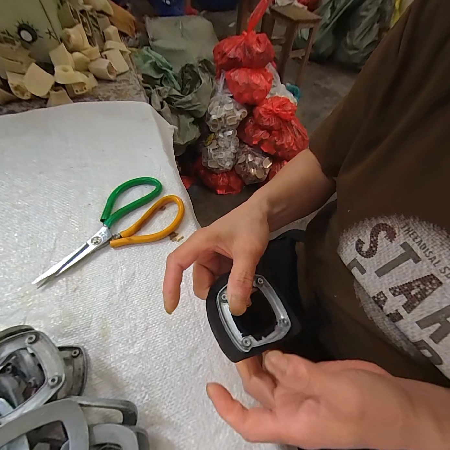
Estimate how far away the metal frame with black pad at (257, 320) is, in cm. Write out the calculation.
Opposite edges: (225, 274), (269, 350)
Actual size ~ 7.7 cm
Size in pixels = sqrt((269 - 225)**2 + (350 - 274)**2) = 88 px
Focal length ~ 230 px
Distance = focal length * actual size / size in pixels = 230 * 7.7 / 88 = 20.1 cm
